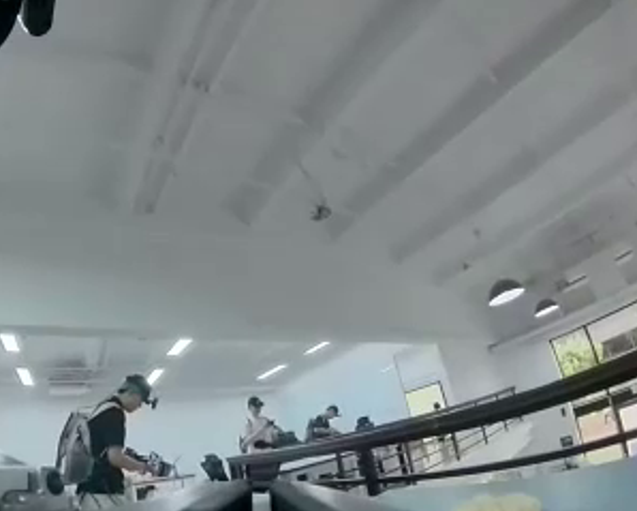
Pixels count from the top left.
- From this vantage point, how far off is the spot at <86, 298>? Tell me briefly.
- The spot at <86, 298> lies at roughly 2272 millimeters from the camera.
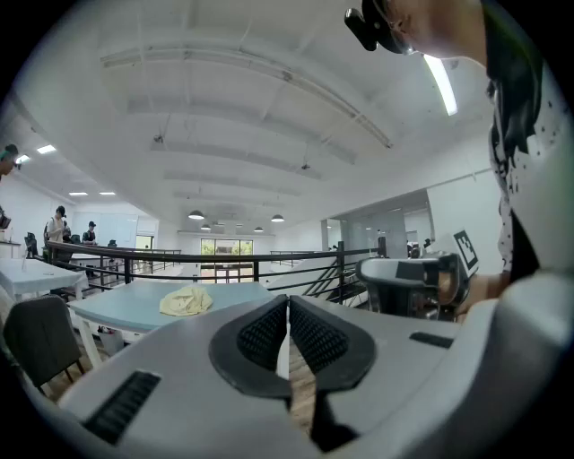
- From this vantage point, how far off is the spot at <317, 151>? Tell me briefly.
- The spot at <317, 151> lies at roughly 3477 millimeters from the camera.
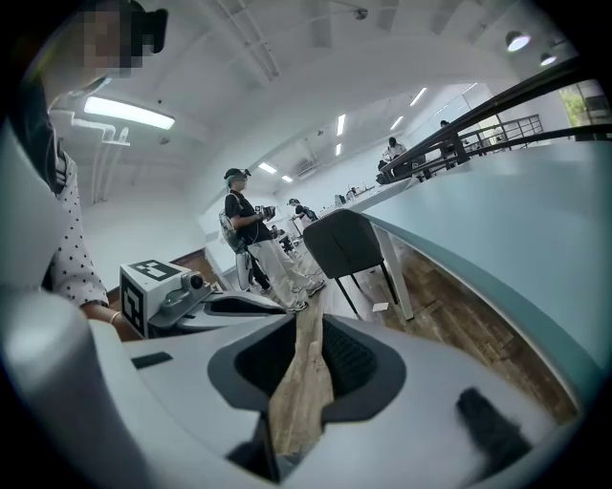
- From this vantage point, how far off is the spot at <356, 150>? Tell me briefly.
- The spot at <356, 150> lies at roughly 4522 millimeters from the camera.
